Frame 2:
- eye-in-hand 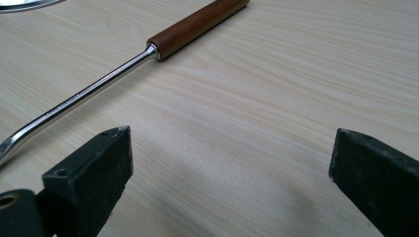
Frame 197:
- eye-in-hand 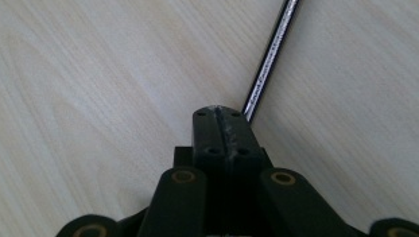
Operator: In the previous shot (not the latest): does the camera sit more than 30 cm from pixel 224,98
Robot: nope
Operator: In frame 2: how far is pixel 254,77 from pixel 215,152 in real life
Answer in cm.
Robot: It comes to 6.9 cm.
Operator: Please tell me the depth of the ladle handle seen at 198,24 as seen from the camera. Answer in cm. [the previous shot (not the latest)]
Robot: Looks like 18.3 cm.
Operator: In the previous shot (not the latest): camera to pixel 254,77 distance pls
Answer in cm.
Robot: Depth: 16.0 cm.
